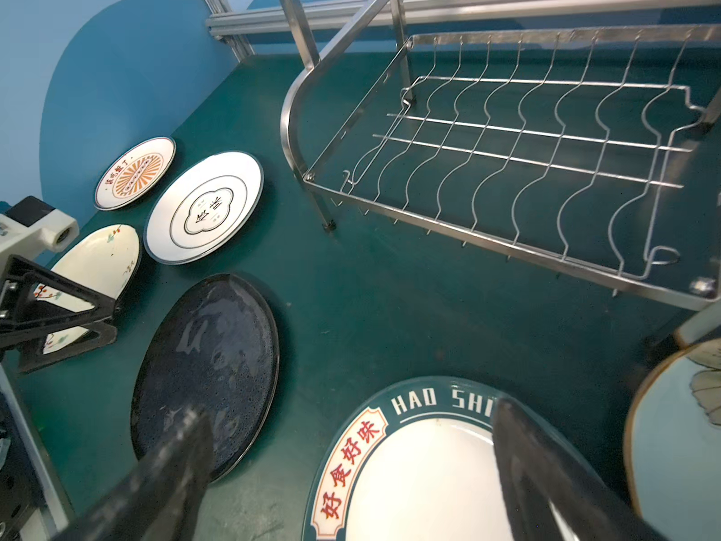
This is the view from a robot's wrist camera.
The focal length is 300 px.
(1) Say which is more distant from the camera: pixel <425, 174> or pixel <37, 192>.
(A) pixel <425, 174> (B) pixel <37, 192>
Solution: B
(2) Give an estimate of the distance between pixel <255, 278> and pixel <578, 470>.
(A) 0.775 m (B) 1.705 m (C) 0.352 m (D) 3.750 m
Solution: C
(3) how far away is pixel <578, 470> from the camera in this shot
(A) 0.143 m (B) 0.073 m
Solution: B
